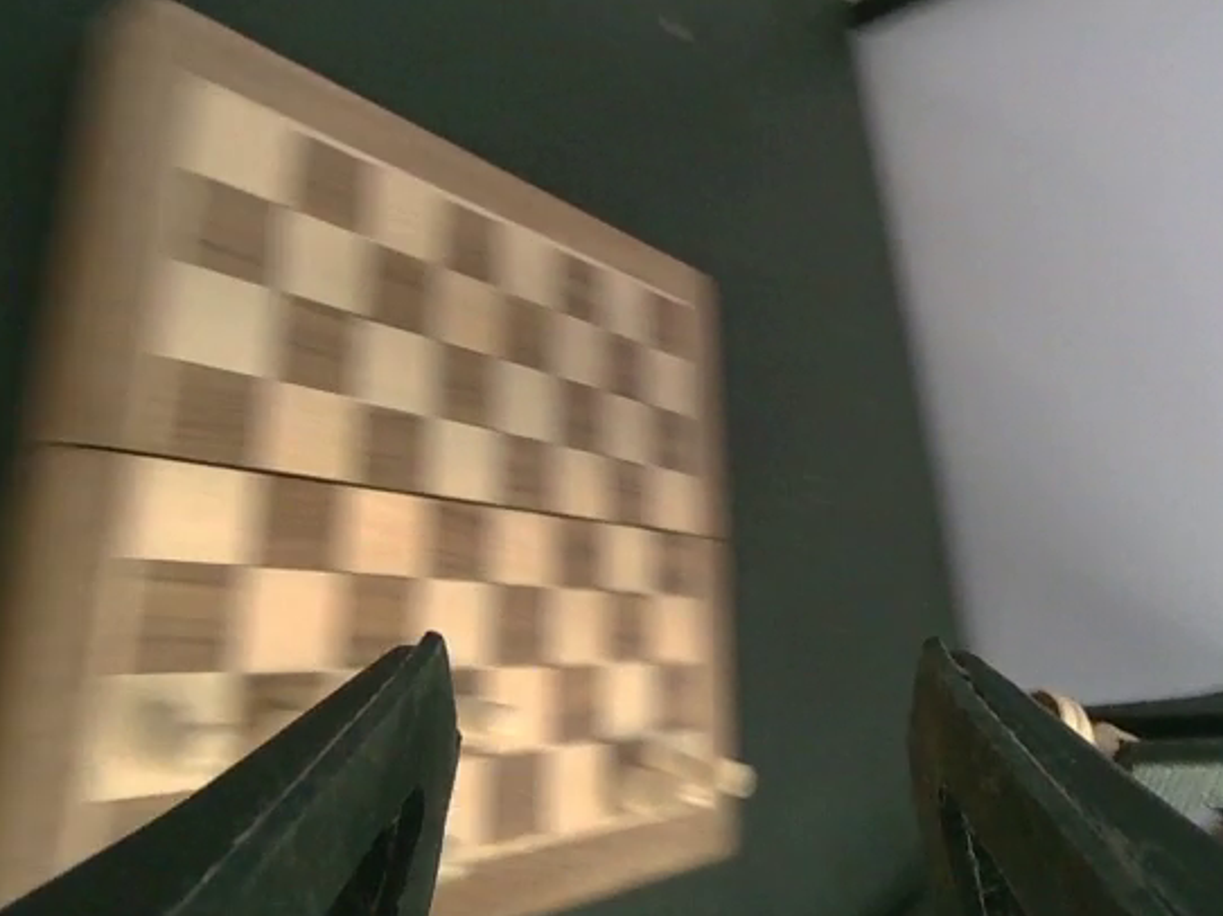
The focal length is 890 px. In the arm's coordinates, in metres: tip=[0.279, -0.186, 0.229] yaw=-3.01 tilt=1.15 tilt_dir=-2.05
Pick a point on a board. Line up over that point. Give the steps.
Board: at (364, 395)
Where the gripper would land: (40, 724)
Gap right in the picture: about 0.069 m
Gap up in the picture: about 0.107 m
Picture right, in the arm's axes = (cos(yaw), sin(yaw)) = (cos(-3.01), sin(-3.01)) = (-0.991, -0.131)
Picture up, in the arm's axes = (-sin(yaw), cos(yaw)) = (0.131, -0.991)
Move = gap right * picture right + gap up * picture up = 0.069 * (-0.991, -0.131) + 0.107 * (0.131, -0.991) = (-0.054, -0.115) m
Goal = tip + move = (0.279, -0.186) + (-0.054, -0.115) = (0.225, -0.301) m
Distance to move = sqrt((-0.054)^2 + (-0.115)^2) = 0.127 m
Already lined up (within 0.02 m)? 0.127 >= 0.02, so no
